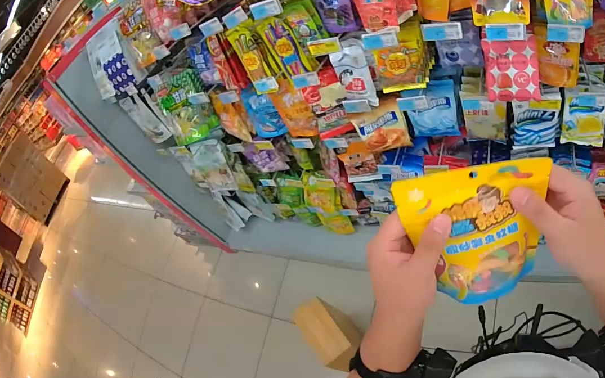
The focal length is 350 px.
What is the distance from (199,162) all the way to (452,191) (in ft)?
5.176

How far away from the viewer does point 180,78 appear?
1171 millimetres

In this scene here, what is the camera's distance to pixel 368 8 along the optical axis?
693 mm

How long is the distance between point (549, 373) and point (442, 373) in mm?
169

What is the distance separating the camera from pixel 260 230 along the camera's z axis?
2.009 metres

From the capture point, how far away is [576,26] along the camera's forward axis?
46.5 cm

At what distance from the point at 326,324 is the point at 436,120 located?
0.868m

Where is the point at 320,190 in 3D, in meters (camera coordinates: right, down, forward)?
(0.079, 0.007, 1.488)

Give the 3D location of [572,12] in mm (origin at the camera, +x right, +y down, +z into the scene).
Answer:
(517, -373, 472)

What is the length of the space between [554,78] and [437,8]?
34.8 centimetres

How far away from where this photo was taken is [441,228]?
0.274m

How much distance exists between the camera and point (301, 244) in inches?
72.05

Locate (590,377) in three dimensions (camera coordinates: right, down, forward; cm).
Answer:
(32.6, 23.9, 26.1)

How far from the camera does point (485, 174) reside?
0.813 feet

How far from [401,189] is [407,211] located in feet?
0.066

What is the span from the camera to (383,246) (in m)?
0.301

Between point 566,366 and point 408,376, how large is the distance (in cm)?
23.8

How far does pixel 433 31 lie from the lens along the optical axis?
63.2 centimetres
